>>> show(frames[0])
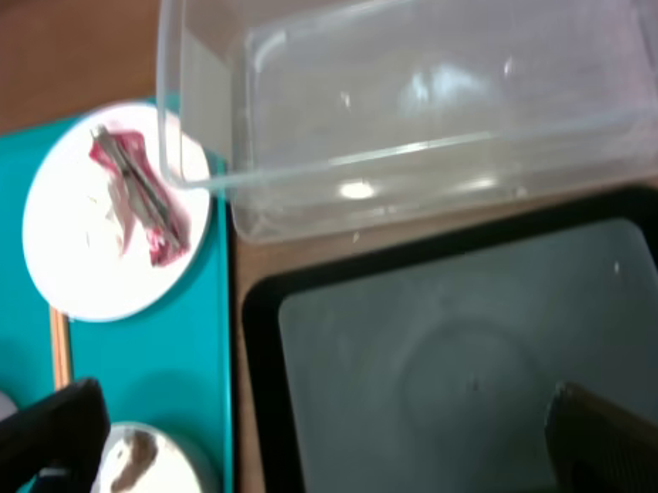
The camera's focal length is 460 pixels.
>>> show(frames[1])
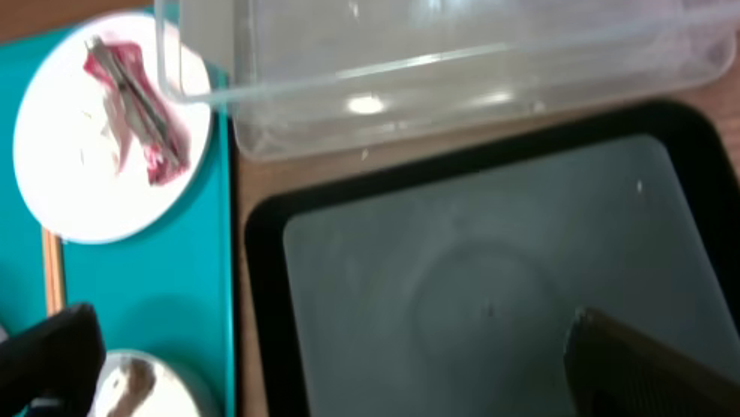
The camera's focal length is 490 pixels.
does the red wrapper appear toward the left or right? Left.
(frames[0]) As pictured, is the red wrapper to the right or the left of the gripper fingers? Left.
